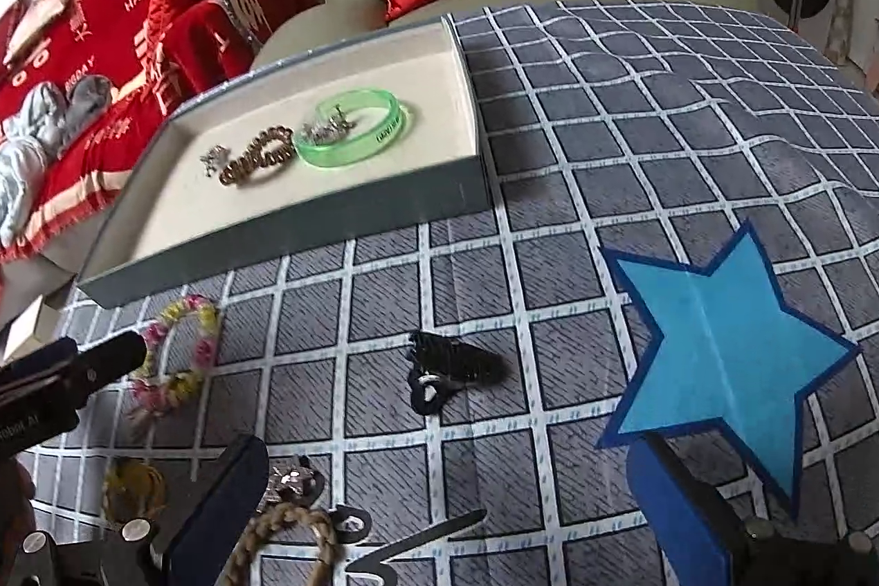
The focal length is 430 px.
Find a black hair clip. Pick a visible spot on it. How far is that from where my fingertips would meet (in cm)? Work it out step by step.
Where the fingertips would meet: at (449, 435), depth ~ 12.9 cm
Black hair clip: at (448, 364), depth ~ 15.0 cm
Forward = object depth - fingertip depth = 15.0 - 12.9 = 2.1 cm
Right of the fingertips ~ 0.0 cm
Down from the fingertips ~ -2.0 cm
Total distance = sqrt(forward**2 + right**2 + down**2) = sqrt(2.1**2 + 0.0**2 + (-2.0)**2) = 2.9 cm
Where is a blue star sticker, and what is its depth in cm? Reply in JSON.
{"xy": [732, 362], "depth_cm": 14.1}
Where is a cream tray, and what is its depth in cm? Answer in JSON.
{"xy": [178, 227], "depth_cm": 26.4}
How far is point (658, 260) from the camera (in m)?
0.171
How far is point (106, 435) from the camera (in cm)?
18.8
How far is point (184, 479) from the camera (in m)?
0.165
